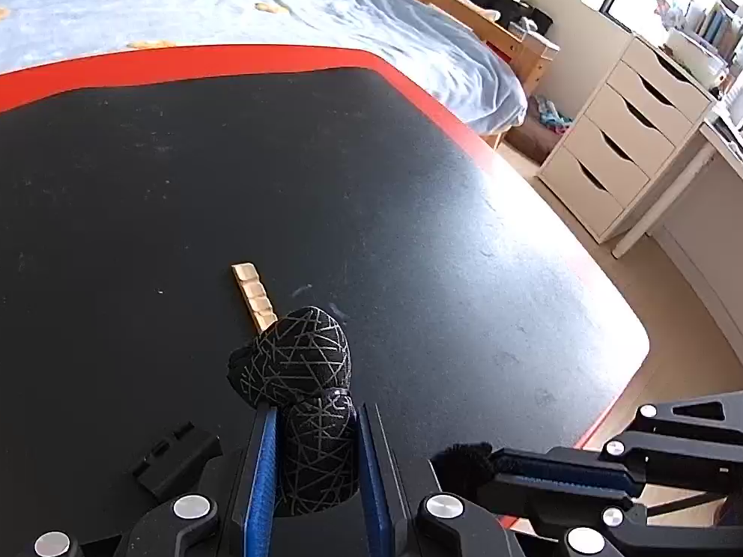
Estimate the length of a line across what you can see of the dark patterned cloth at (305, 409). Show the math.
Actual size ≈ 5.1 cm
Opposite edges: (274, 324), (340, 501)
Apparent size = √((340 - 274)² + (501 - 324)²) = 189 px
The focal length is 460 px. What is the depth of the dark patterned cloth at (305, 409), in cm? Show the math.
Depth = focal length × actual size / apparent size = 460 × 5.1 / 189 = 12.4 cm
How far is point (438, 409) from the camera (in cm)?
26.2
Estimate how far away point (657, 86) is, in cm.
100.9
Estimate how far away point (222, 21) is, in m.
0.645
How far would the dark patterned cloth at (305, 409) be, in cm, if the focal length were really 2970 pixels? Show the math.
Depth = focal length × actual size / apparent size = 2970 × 5.1 / 189 = 80.1 cm
